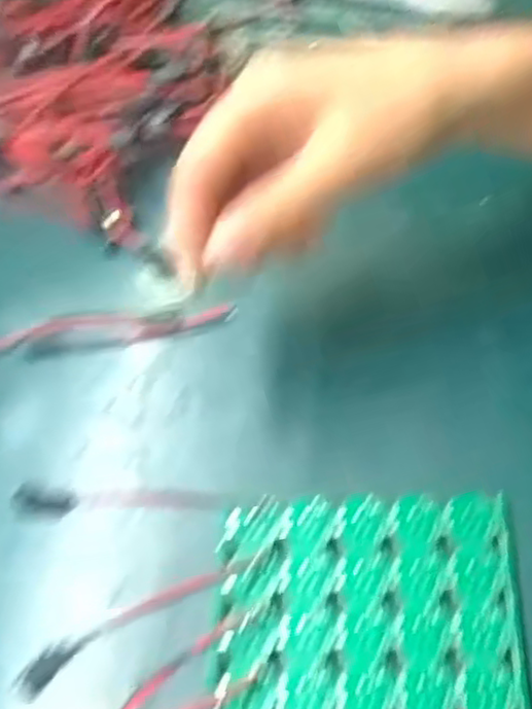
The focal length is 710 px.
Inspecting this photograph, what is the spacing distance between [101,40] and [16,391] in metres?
0.232

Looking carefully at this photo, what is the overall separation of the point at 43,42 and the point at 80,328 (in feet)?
0.662

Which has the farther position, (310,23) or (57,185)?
(310,23)

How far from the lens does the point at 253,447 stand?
12.64 inches

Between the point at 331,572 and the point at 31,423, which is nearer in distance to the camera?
the point at 331,572

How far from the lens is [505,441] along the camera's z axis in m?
0.306

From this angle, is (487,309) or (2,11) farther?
(2,11)

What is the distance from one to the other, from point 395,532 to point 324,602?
4.0 cm

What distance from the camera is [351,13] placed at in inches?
17.71

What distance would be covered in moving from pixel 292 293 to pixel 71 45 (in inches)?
8.74

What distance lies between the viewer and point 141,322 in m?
0.357

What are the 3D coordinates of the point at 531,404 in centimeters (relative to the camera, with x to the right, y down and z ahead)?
(12.1, 2.3, 31.4)

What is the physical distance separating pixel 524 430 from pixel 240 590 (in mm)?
143

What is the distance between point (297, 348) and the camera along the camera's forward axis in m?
0.341

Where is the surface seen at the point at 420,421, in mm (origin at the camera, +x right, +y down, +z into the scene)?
(70, 31, 316)

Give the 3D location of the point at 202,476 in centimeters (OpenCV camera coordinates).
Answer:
(-2.8, 5.5, 31.6)

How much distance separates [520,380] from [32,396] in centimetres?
22.8

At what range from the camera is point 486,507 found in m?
0.282

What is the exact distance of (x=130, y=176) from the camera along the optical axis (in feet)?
1.283

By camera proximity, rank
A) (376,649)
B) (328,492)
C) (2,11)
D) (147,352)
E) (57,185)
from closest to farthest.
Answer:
(376,649)
(328,492)
(147,352)
(57,185)
(2,11)

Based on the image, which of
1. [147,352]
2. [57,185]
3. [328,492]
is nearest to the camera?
[328,492]

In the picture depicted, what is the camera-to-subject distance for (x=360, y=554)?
0.281 meters

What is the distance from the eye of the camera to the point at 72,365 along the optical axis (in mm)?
349
